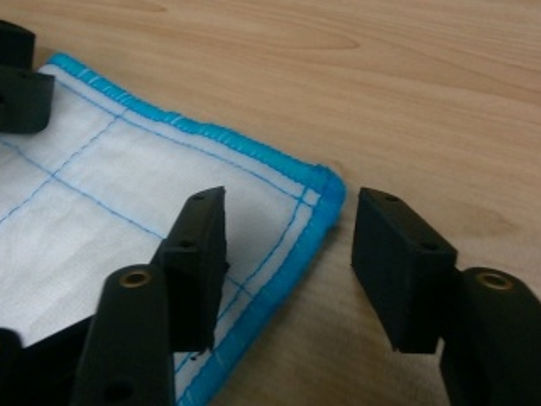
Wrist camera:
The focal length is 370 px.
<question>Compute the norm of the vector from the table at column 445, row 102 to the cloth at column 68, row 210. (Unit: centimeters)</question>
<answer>Straight line: 13.5 cm.</answer>
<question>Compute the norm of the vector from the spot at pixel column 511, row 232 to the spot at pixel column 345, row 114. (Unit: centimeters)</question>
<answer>Straight line: 6.6 cm.</answer>
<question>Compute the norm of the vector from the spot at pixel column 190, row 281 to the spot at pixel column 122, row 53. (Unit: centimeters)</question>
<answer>Straight line: 14.0 cm.</answer>
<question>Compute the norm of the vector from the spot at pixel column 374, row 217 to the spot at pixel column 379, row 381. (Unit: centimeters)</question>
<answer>Straight line: 4.4 cm.</answer>
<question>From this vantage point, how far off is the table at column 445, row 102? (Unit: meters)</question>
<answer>Depth: 0.136 m.</answer>
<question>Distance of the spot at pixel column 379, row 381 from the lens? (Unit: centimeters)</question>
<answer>9.5 cm from the camera.</answer>
